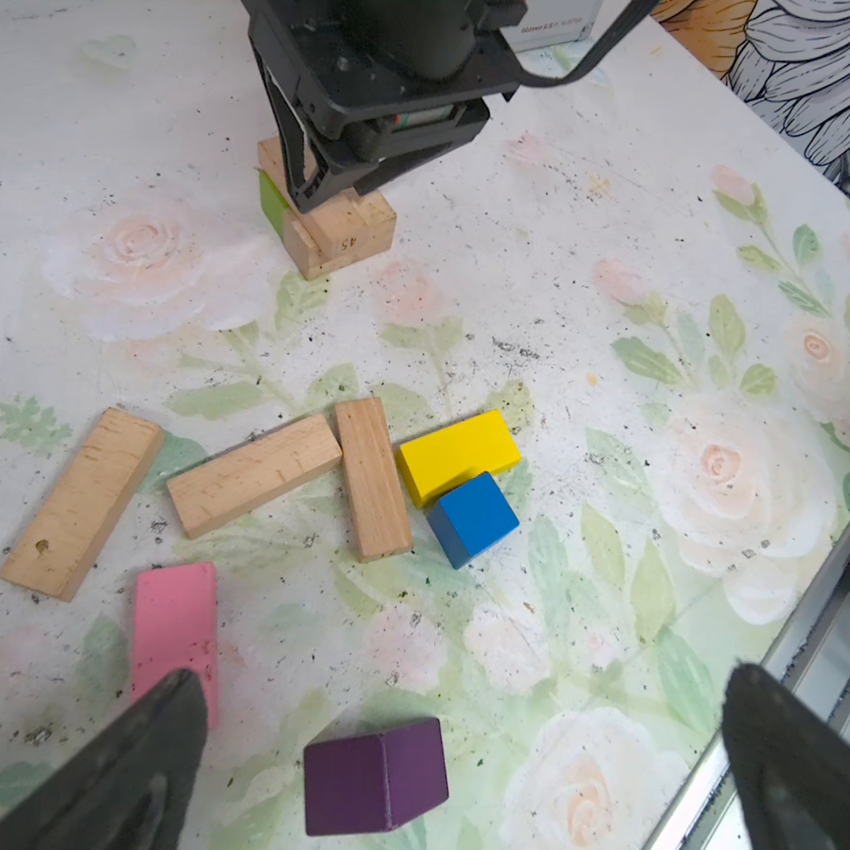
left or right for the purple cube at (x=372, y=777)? left
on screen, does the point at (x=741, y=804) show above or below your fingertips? below
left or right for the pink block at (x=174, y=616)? left
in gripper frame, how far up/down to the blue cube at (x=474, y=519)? down: 77 millimetres
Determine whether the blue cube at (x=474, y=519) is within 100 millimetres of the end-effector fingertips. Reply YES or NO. NO
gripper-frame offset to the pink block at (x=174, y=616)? left: 117 millimetres; down: 87 millimetres; forward: 98 millimetres
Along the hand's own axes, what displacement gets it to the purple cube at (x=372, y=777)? left: 34 millimetres; down: 123 millimetres; forward: 60 millimetres
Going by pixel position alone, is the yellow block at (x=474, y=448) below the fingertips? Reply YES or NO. NO
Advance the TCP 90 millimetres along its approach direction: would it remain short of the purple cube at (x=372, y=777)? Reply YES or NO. NO
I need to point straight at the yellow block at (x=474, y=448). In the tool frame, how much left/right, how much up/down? right: 6 millimetres; down: 67 millimetres
